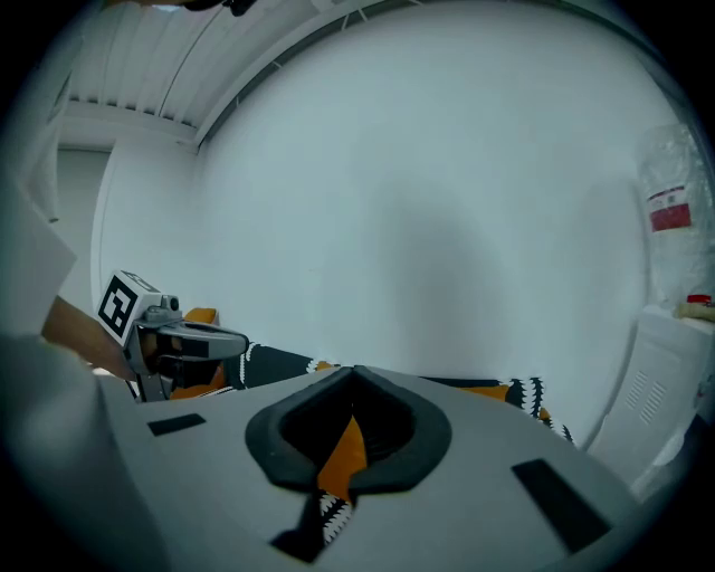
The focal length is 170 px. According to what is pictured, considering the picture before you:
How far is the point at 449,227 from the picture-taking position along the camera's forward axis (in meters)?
0.418

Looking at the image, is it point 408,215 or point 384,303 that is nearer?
point 408,215

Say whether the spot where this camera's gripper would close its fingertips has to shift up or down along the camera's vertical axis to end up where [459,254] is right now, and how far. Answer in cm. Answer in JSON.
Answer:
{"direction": "up", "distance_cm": 12.8}

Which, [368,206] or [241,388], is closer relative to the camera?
[368,206]

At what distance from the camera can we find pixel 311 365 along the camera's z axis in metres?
0.618

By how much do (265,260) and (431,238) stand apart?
0.715m

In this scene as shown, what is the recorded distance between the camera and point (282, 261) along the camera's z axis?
697 millimetres

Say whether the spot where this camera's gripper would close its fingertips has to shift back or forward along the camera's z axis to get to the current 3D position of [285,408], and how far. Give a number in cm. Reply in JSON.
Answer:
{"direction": "back", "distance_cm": 5.3}

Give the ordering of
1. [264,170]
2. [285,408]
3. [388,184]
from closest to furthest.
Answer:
[285,408]
[388,184]
[264,170]

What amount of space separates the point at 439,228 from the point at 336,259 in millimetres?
342

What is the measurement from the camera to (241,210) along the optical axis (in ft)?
2.737

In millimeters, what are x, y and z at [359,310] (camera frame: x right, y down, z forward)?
(9, 94, 557)

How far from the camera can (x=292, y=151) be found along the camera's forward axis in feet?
2.125

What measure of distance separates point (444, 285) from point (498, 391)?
33.8 cm

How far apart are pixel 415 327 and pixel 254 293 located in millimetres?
788

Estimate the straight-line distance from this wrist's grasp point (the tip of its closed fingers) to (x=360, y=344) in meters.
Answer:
0.486

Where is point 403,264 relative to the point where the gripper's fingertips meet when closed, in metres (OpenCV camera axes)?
(0.146, -0.105, 0.376)

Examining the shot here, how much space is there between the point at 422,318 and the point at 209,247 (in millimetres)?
1531

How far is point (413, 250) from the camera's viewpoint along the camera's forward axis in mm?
467

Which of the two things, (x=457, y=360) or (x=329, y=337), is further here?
(x=329, y=337)

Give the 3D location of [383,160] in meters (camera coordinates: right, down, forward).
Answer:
(0.089, -0.397, 0.479)

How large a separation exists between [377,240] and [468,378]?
508 mm

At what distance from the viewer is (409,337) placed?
490 millimetres

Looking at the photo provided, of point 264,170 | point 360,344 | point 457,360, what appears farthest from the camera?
point 264,170

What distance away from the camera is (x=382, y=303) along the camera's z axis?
52.0 centimetres

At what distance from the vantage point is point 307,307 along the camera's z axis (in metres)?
0.651

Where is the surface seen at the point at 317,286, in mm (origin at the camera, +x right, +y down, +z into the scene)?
(-145, 18, 623)
